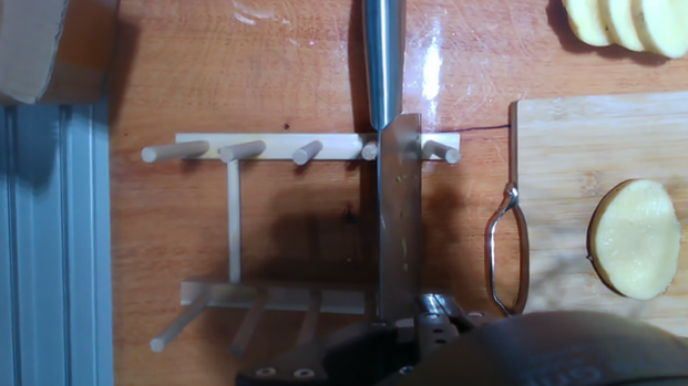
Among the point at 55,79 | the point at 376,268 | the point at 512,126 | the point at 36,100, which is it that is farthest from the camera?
the point at 376,268

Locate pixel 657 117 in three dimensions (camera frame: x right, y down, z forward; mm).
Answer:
(224, -54, 357)

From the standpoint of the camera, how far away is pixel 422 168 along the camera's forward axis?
0.387 metres

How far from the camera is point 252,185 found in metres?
0.395

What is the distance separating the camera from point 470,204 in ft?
1.273

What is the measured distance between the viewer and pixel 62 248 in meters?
0.407

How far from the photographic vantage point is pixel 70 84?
0.345 m

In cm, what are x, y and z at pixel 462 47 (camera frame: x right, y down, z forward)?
(8.9, -10.9, 37.5)

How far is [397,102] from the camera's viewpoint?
0.960 ft

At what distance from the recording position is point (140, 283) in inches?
16.12

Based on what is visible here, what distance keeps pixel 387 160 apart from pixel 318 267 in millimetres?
135

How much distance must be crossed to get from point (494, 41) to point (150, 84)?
264 millimetres

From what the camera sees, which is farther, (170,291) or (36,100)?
(170,291)

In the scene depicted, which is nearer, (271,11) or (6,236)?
(271,11)

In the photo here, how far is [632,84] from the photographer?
37.1cm

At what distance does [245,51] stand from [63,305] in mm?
254

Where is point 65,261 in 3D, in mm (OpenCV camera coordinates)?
(-224, 55, 409)

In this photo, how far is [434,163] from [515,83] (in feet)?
0.276

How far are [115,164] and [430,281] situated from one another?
26.5 centimetres

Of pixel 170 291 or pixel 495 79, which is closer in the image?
pixel 495 79

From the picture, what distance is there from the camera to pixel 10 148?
15.71 inches

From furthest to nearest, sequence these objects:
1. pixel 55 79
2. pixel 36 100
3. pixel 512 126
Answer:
pixel 512 126
pixel 55 79
pixel 36 100

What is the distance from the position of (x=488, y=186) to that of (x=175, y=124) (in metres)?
0.247
